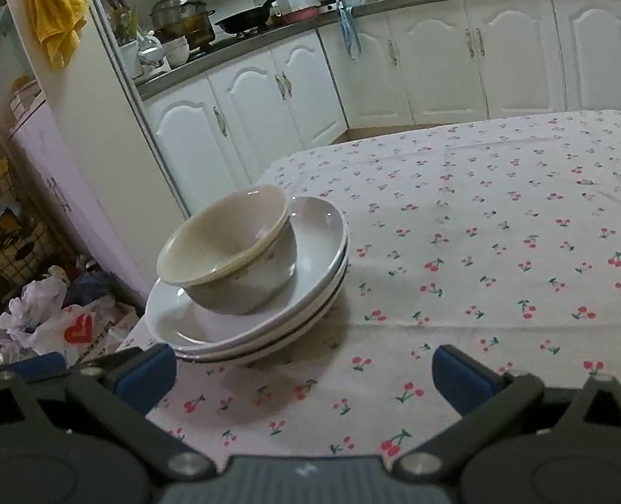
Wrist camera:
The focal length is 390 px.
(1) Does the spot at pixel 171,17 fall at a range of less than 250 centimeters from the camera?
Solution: Yes
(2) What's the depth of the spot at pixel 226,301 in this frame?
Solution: 26 centimeters
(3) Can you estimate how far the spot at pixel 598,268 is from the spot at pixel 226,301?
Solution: 25 centimeters
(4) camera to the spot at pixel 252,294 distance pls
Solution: 26 centimeters
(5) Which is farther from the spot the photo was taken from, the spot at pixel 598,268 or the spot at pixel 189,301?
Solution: The spot at pixel 189,301
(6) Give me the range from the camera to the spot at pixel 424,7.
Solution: 139 centimeters
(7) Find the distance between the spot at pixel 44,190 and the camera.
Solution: 106 centimeters
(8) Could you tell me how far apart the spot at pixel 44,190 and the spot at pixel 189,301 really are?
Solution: 110 centimeters
